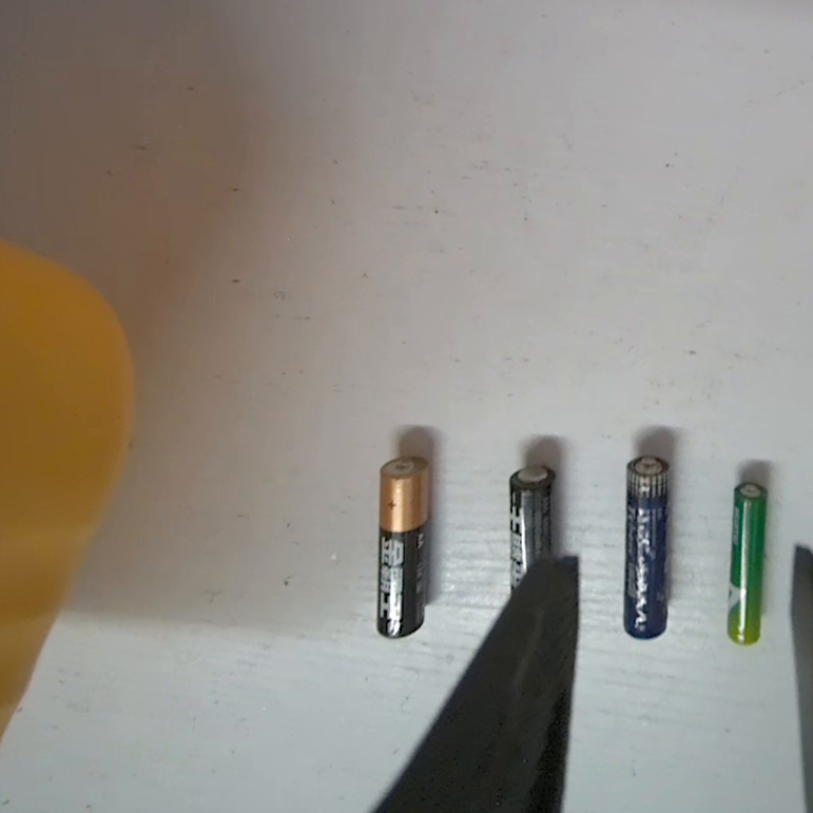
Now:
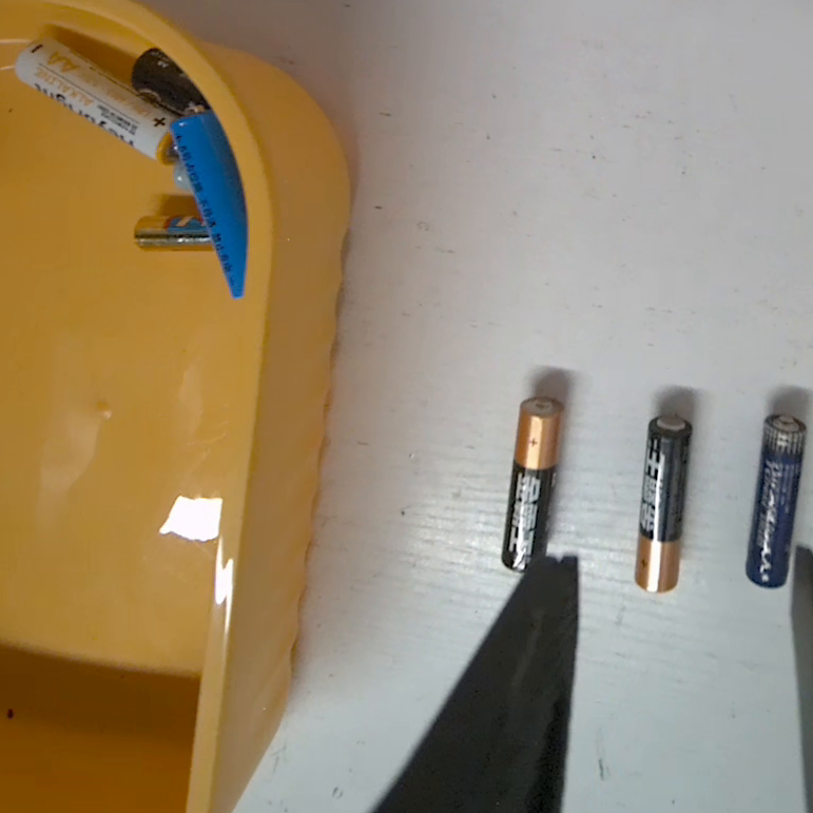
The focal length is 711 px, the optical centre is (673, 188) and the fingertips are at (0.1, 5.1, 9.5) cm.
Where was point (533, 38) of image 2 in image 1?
[366, 100]
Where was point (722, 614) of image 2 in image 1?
[611, 668]
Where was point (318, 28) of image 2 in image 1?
[169, 113]
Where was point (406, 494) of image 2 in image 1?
[288, 563]
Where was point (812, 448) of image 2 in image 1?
[683, 488]
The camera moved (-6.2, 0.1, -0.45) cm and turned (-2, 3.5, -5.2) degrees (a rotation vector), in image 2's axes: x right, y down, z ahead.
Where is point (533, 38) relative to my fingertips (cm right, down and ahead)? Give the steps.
Same point in image 1: (366, 100)
Lens distortion: small
With the camera's turn undone = (366, 100) rotated by (2, -3.5, 5.2) degrees = (322, 41)
Disparity in x = 322 - 533 = -211 px
Pixels from centre = 322 - 673 = -351 px
Depth = (focal length * move right - pixels from centre * move ahead) / disparity = (711 * (-6.2) - (-351) * (-0.45)) / (-211) = (-4408.2 - 157.95) / (-211) = -4566.15 / (-211) = 21.6 cm
Right of the camera ≈ -4.3 cm
Down from the camera ≈ -4.3 cm
Offset = (right, down, depth) - fingertips = (-4.3, -4.3, 21.6) - (0.1, 5.1, 9.5) = (-4.4, -9.4, 12.1) cm
If I closed now, would that point be between the fingertips? no
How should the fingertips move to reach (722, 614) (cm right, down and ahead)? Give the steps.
Same point in image 1: (611, 668)
Lens distortion: small
With the camera's turn undone = (611, 668) rotated by (2, -3.5, 5.2) degrees = (527, 627)
Disparity in x = 527 - 722 = -195 px
Pixels from centre = 527 - 673 = -146 px
Depth = (focal length * move right - pixels from centre * move ahead) / disparity = (711 * (-6.2) - (-146) * (-0.45)) / (-195) = (-4408.2 - 65.7) / (-195) = -4473.9 / (-195) = 22.9 cm
Right of the camera ≈ 1.6 cm
Down from the camera ≈ 12.8 cm
Offset = (right, down, depth) - fingertips = (1.6, 12.8, 22.9) - (0.1, 5.1, 9.5) = (1.5, 7.7, 13.4) cm
If I closed now, would that point be between the fingertips? no
